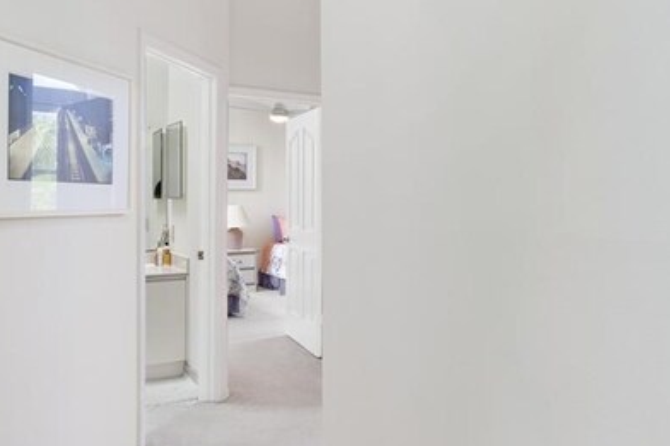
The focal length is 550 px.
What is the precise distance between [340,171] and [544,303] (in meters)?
1.05

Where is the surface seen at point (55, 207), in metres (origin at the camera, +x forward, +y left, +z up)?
(2.18, 1.07, 0.06)

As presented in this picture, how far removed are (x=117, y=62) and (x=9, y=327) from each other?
122 centimetres

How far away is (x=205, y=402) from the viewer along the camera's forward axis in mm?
3507

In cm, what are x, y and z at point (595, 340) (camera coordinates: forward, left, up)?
(116, -56, -25)

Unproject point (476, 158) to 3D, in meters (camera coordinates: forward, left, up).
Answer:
(1.48, -0.39, 0.18)

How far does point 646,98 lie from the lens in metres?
1.04

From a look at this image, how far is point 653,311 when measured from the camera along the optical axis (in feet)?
3.45

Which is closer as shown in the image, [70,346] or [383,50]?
[383,50]

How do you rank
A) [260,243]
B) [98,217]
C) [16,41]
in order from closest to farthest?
[16,41] < [98,217] < [260,243]

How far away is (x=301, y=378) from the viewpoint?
398 cm

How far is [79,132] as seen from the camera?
2276 millimetres

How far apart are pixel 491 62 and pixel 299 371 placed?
3.20 m

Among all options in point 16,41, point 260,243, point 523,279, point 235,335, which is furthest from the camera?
point 260,243

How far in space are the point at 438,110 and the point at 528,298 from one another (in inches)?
24.4

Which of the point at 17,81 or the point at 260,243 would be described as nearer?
the point at 17,81

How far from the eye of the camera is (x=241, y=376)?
403 cm

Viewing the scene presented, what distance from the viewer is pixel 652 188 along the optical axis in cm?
104

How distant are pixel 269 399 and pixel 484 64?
276 centimetres

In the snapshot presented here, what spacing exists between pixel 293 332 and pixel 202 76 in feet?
8.54

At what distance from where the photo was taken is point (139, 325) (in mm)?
2749

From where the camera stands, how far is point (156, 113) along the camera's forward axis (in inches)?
196

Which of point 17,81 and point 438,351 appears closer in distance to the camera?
point 438,351
